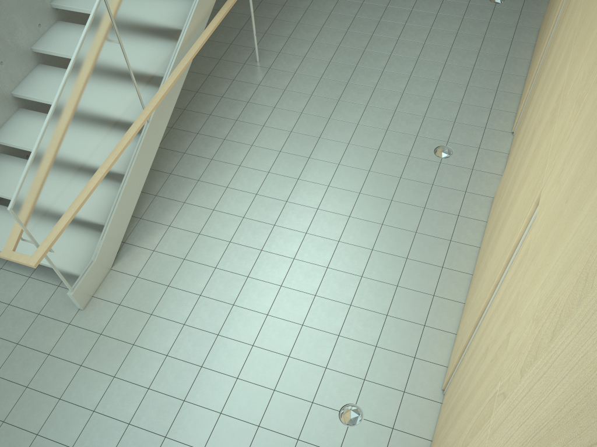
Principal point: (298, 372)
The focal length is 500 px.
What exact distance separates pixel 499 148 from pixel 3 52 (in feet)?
16.0

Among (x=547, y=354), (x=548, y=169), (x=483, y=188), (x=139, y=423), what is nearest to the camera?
(x=547, y=354)

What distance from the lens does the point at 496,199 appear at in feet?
14.2

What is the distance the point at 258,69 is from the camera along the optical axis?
19.2 ft

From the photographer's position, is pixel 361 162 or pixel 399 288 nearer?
pixel 399 288

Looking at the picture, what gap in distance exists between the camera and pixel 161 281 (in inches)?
177

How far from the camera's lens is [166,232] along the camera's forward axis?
15.6 ft

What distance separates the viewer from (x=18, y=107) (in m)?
4.95

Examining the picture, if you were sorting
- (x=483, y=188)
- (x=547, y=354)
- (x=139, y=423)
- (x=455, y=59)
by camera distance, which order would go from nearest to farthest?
(x=547, y=354)
(x=139, y=423)
(x=483, y=188)
(x=455, y=59)

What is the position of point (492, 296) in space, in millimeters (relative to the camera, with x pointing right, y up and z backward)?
(1066, 413, -2725)

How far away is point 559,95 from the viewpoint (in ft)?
7.78

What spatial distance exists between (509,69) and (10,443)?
635 centimetres

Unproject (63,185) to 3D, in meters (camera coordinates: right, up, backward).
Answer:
(-1.79, 1.42, -3.77)

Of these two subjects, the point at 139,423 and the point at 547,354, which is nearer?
the point at 547,354

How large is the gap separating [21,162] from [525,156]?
452 centimetres

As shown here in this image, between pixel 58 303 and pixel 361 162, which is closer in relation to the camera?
pixel 58 303

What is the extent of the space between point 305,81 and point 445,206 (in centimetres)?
241

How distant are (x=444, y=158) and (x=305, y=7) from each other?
3.22 meters

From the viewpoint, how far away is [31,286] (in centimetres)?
454

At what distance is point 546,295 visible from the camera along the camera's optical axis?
4.53 feet

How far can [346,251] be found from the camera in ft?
14.9

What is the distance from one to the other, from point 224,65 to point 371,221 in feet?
9.85

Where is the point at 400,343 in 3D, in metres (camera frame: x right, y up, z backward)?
(0.84, 0.23, -4.07)
